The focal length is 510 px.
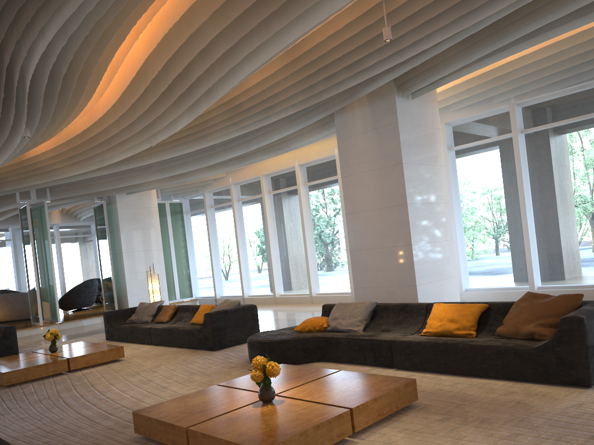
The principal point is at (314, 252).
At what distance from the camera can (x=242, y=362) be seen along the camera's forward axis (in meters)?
6.56

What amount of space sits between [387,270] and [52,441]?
5.28m

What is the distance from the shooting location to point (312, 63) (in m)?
6.99

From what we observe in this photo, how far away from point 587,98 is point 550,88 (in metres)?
0.59

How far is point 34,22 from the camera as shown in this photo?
4736 millimetres

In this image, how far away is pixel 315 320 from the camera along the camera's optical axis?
6.47 meters

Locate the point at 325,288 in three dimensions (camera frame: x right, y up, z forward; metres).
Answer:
(0.26, -0.90, 12.81)

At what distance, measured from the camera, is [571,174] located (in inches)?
339

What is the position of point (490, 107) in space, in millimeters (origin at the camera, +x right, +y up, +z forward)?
(3166, 2611, 9273)

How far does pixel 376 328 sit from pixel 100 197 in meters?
11.7

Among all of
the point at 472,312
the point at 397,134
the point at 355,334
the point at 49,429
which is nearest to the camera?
the point at 49,429

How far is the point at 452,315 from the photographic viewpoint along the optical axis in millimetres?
5242

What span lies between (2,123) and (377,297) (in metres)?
6.55

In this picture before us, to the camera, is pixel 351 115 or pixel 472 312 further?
pixel 351 115

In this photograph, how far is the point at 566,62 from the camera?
7.85 meters

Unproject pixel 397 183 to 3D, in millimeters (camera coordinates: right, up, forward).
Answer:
(1268, 1054, 7876)

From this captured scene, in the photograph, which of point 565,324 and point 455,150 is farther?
point 455,150

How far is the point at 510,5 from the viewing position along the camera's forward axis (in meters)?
5.18

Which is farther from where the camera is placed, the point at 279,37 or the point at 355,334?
the point at 355,334

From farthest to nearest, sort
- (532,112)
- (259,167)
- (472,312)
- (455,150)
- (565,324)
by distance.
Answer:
(259,167)
(455,150)
(532,112)
(472,312)
(565,324)

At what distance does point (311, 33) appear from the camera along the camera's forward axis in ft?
21.4

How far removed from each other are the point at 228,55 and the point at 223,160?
6268 mm

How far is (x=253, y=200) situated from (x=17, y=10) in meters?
9.73
